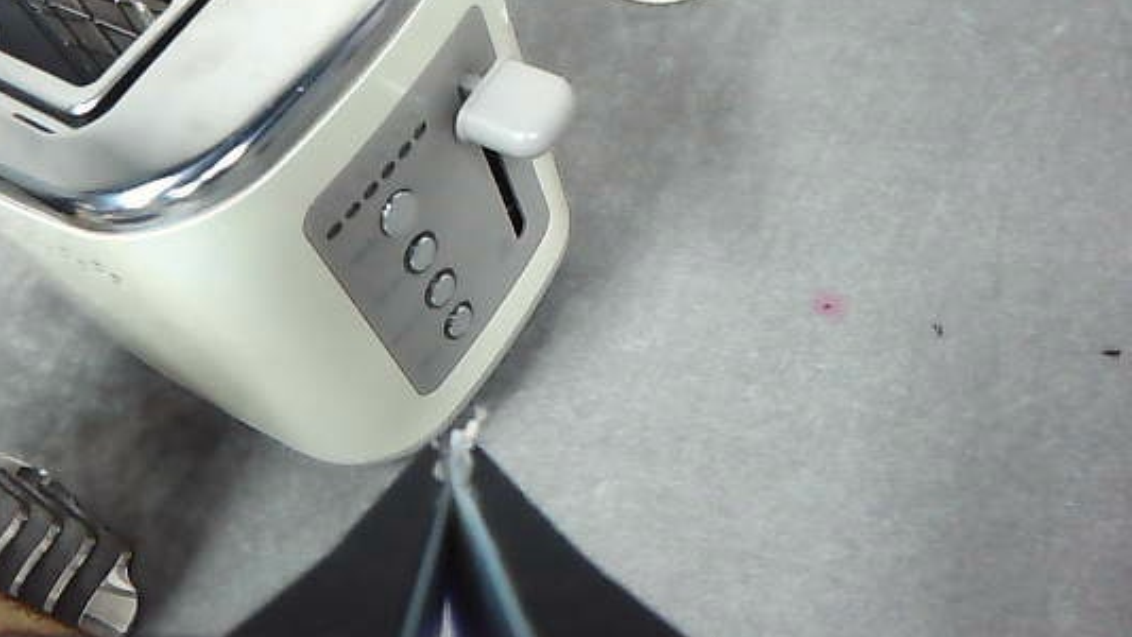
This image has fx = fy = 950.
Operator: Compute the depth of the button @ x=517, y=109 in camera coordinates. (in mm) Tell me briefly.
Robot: The depth of the button @ x=517, y=109 is 262 mm.
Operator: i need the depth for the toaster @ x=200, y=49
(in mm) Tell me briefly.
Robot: The estimated depth of the toaster @ x=200, y=49 from the camera is 240 mm.
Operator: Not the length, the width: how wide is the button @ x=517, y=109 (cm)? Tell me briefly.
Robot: Edge to edge, the button @ x=517, y=109 spans 2.9 cm.
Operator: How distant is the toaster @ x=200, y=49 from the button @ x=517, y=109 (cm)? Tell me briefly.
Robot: The distance from the button @ x=517, y=109 to the toaster @ x=200, y=49 is 8.4 cm.
